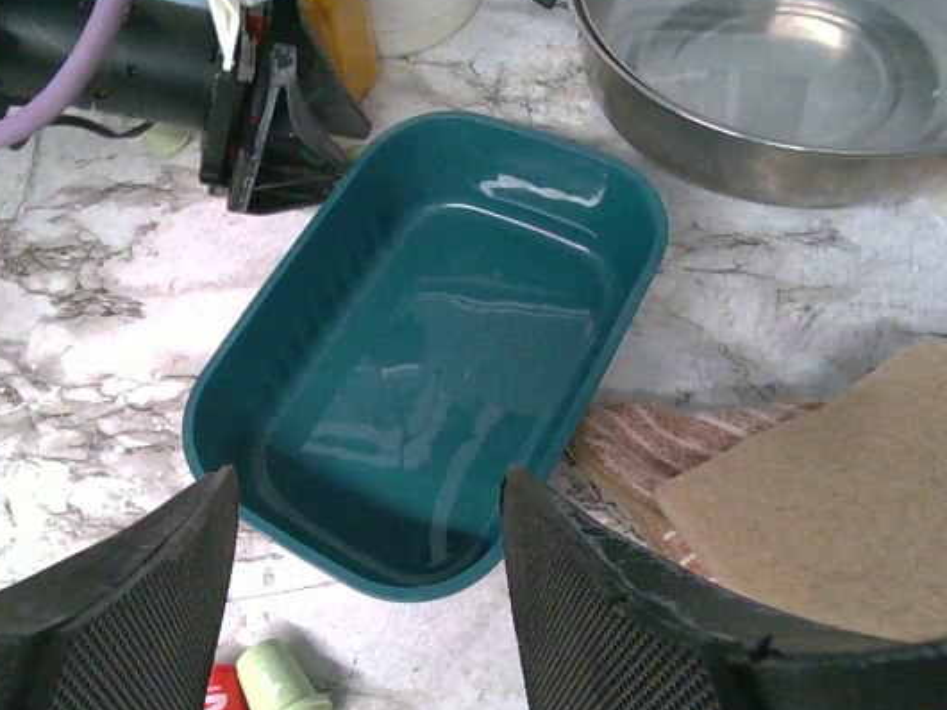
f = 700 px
Only counting the approach direction, the tan felt cloth seen at x=817, y=519 is forward of the fingertip plane by 6.0 centimeters.
For the fingers to line up with the tan felt cloth seen at x=817, y=519, the hand should shift 17.9 centimeters right.
